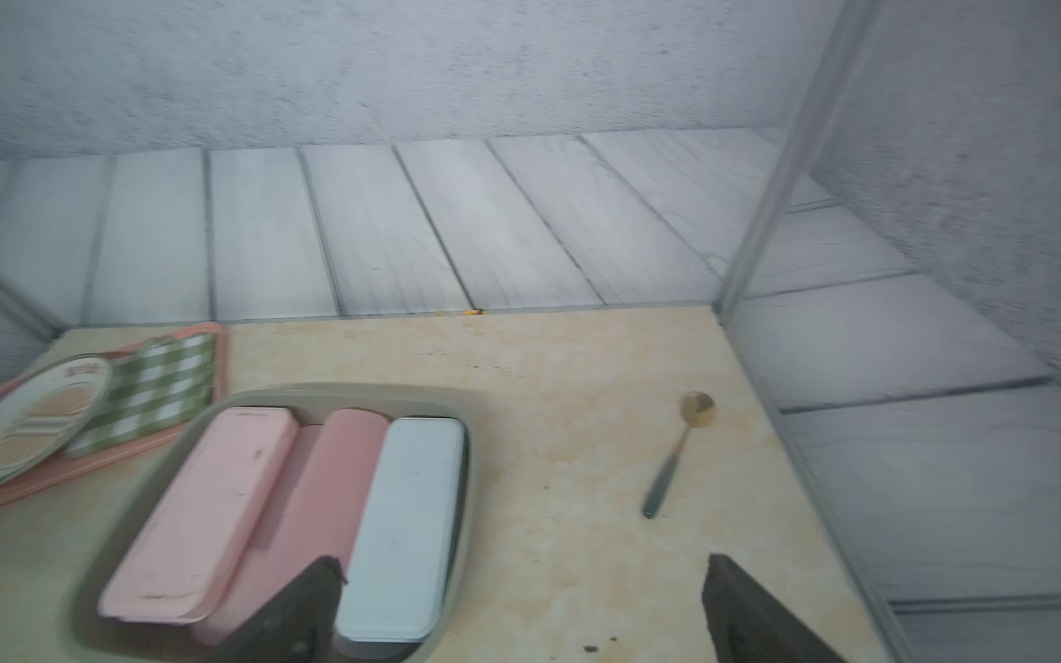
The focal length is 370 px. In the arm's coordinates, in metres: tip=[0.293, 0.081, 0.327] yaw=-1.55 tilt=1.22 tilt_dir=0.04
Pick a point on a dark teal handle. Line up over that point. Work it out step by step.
Dark teal handle: at (661, 484)
Where the gripper would land: below the picture
Error right in the picture ≈ 0.143 m
Error up in the picture ≈ 0.164 m
Picture right, in the arm's axes = (cos(yaw), sin(yaw)) = (cos(-1.55), sin(-1.55)) = (0.021, -1.000)
Picture up, in the arm's axes = (-sin(yaw), cos(yaw)) = (1.000, 0.021)
Move = error right · picture right + error up · picture up = 0.143 · (0.021, -1.000) + 0.164 · (1.000, 0.021) = (0.167, -0.140) m
New position = tip + move = (0.293, 0.081) + (0.167, -0.140) = (0.460, -0.059) m
Distance to move = √(0.167² + (-0.140)²) = 0.218 m
Already lined up (within 0.02 m)? 0.218 ≥ 0.02, so no
